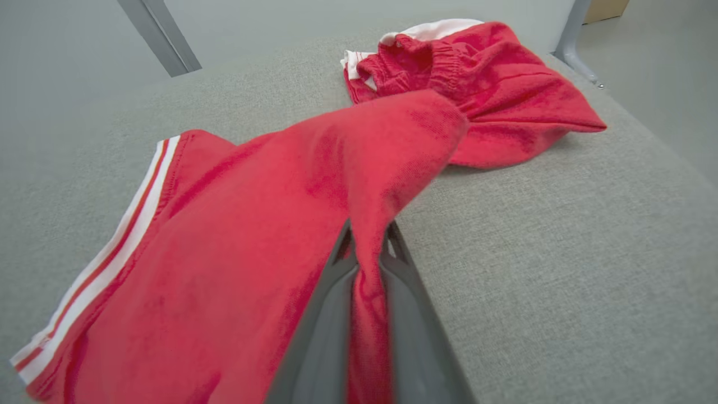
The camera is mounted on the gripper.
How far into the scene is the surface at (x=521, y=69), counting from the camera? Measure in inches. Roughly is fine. Depth: 8 inches.
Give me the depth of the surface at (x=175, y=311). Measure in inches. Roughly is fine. Roughly 5 inches from the viewpoint.
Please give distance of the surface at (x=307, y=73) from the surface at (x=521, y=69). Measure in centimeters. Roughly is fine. Somewhere around 21 centimeters.
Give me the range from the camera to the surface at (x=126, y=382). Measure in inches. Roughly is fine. I'd say 5 inches.
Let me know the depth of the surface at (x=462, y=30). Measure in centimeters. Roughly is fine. The camera is 25 centimeters from the surface at (x=462, y=30).
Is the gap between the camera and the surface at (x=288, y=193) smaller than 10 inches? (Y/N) Y
